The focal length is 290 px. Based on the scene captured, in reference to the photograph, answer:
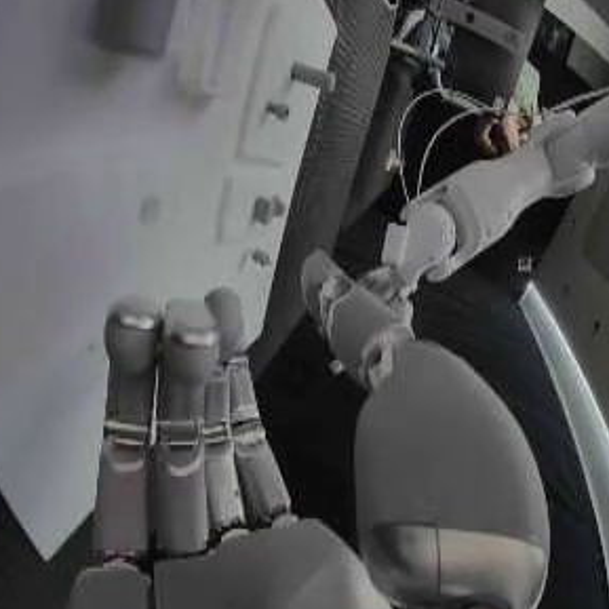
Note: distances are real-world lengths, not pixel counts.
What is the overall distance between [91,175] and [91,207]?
0.013 meters

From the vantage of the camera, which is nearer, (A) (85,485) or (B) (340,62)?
(A) (85,485)

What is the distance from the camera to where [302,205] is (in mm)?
465

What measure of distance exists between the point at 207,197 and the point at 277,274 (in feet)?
0.836

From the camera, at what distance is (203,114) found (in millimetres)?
180

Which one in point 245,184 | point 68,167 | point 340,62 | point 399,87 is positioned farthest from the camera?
point 399,87

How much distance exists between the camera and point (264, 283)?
1.353 ft

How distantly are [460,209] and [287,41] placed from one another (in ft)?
0.979

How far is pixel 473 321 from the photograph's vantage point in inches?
72.33

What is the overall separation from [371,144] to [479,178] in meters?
1.137

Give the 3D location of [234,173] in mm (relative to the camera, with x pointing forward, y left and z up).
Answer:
(245, 62, 96)

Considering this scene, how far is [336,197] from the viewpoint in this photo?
0.658 m

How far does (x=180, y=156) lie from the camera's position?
0.176 m

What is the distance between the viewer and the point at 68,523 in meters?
0.148

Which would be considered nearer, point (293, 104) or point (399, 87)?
point (293, 104)

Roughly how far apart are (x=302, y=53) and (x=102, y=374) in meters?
0.301

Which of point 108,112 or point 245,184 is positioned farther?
point 245,184

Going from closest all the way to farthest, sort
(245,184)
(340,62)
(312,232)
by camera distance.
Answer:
(245,184) → (340,62) → (312,232)

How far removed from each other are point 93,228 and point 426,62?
4.229ft

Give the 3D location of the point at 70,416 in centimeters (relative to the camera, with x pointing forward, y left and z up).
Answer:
(13.8, 15.2, -5.2)

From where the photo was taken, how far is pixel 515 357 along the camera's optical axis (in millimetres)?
1683

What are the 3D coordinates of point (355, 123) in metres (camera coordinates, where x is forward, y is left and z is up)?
(0.568, -0.108, 0.314)

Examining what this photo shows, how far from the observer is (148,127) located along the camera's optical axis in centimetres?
14.2
